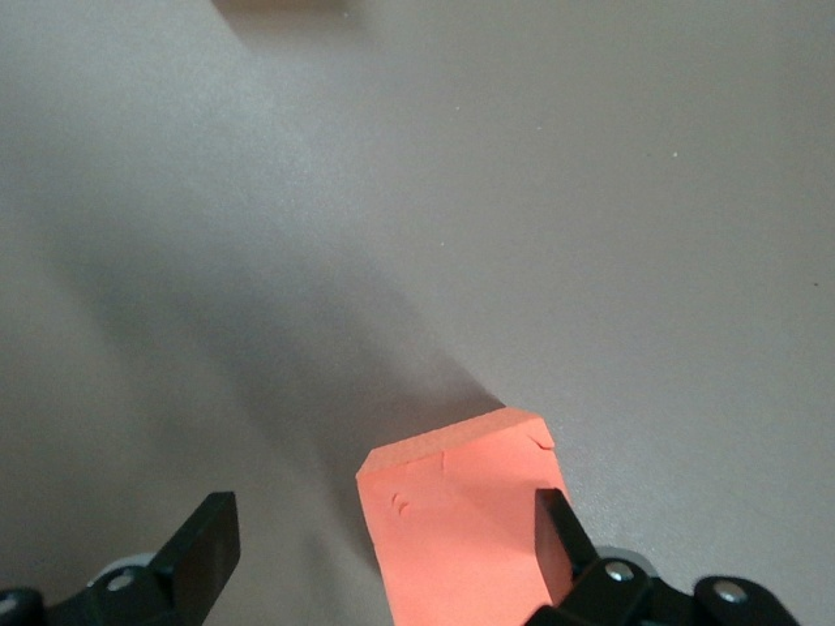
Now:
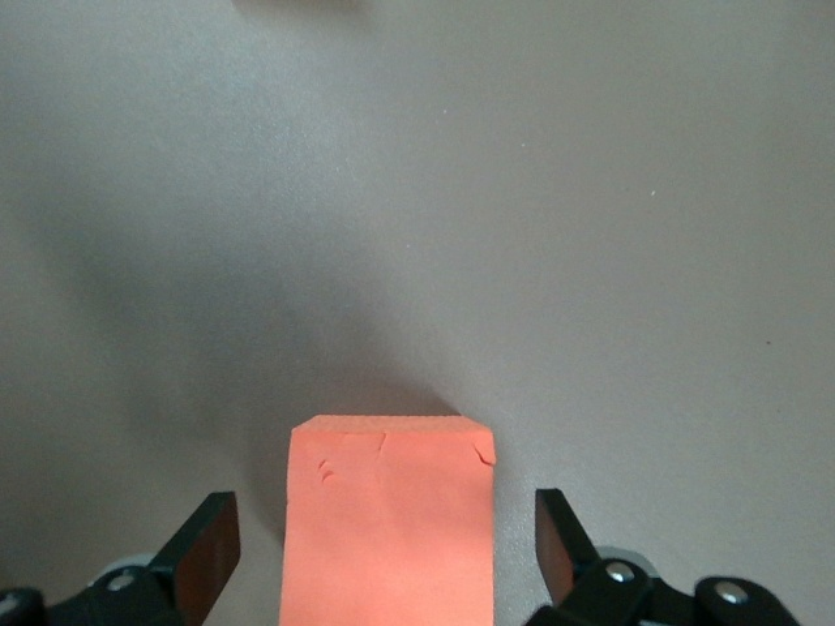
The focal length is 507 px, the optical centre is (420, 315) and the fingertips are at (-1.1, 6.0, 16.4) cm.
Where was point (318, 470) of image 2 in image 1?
[393, 505]
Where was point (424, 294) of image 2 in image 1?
[465, 288]
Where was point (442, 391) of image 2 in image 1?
[496, 382]
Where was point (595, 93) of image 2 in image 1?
[602, 68]
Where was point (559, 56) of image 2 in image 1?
[560, 38]
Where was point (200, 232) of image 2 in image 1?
[239, 261]
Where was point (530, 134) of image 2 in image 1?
[544, 117]
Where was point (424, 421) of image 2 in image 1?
[474, 425]
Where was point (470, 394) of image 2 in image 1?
[526, 379]
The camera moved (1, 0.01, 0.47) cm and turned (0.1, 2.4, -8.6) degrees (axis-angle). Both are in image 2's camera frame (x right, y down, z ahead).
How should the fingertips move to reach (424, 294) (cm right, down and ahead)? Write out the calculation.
In image 1: (465, 288)
Lens distortion: small
Corrected for the turn = (465, 288) rotated by (-0.1, -2.4, 8.6) degrees = (447, 294)
Parallax in x = 447 − 424 = 23 px
Pixels from centre = 447 − 420 = 27 px
Depth = (focal length × move right − pixels from centre × move ahead) / parallax = (507 × 1 − 27 × 0.47) / 23 = (507 − 12.69) / 23 = 494.31 / 23 = 21.5 cm
Right of the camera = (x − centre x) × depth / focal length = (424 − 420) × 21.5 / 507 = 0.2 cm
Down from the camera = (y − centre y) × depth / focal length = (294 − 315) × 21.5 / 507 = -0.9 cm
From the fingertips = (right, down, depth) − fingertips = (0.2, -0.9, 21.5) − (-1.1, 6.0, 16.4) = (1.3, -6.9, 5.1) cm
Would the fingertips close on that exact spot? no
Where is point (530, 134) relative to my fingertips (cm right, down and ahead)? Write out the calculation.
In image 1: (544, 117)
Lens distortion: small
Corrected for the turn = (544, 117) rotated by (-0.1, -2.4, 8.6) degrees = (549, 139)
Parallax in x = 549 − 530 = 19 px
Pixels from centre = 549 − 420 = 129 px
Depth = (focal length × move right − pixels from centre × move ahead) / parallax = (507 × 1 − 129 × 0.47) / 19 = (507 − 60.63) / 19 = 446.37 / 19 = 23.5 cm
Right of the camera = (x − centre x) × depth / focal length = (530 − 420) × 23.5 / 507 = 5.1 cm
Down from the camera = (y − centre y) × depth / focal length = (134 − 315) × 23.5 / 507 = -8.4 cm
From the fingertips = (right, down, depth) − fingertips = (5.1, -8.4, 23.5) − (-1.1, 6.0, 16.4) = (6.2, -14.4, 7.1) cm
Would the fingertips close on that exact spot? no
